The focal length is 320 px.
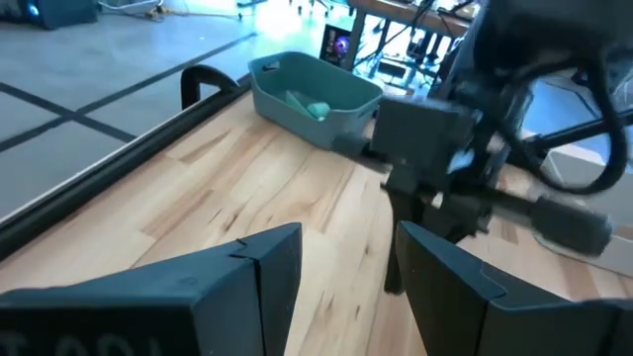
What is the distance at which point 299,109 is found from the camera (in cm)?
49.1

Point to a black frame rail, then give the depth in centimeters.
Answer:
(129, 162), 38.8 centimeters

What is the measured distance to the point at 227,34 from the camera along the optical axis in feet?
10.465

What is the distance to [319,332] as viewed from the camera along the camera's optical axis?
0.286 metres

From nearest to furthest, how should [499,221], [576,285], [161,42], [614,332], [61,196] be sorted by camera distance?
[614,332]
[61,196]
[576,285]
[499,221]
[161,42]

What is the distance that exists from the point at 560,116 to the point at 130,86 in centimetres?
388.7

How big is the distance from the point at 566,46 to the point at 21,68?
2.838 metres

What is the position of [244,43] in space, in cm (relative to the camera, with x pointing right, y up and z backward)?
(-72.6, 134.0, -309.3)

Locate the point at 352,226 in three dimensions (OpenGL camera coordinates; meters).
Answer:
(0.040, -0.056, -0.393)

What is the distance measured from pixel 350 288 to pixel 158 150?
0.307 metres

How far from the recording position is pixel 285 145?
19.52 inches

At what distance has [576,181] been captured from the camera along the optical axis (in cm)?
48.6

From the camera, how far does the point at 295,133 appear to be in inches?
20.64

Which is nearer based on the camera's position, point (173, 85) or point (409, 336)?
point (409, 336)

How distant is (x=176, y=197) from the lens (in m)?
0.374

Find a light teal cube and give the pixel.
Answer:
(316,109)

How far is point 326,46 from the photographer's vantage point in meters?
2.536

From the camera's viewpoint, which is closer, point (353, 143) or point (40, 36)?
point (353, 143)

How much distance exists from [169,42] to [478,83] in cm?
318.1
